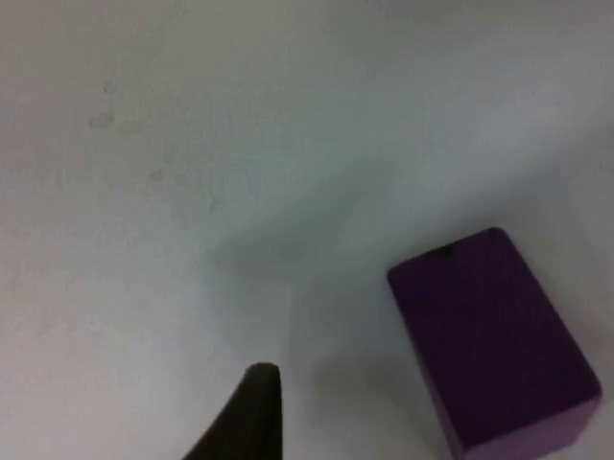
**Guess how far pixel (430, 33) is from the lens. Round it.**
about 0.13 metres

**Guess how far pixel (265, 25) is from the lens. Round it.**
about 0.13 metres

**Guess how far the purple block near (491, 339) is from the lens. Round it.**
about 0.12 metres

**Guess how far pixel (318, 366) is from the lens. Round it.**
about 0.14 metres

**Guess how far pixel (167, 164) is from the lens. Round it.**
about 0.13 metres

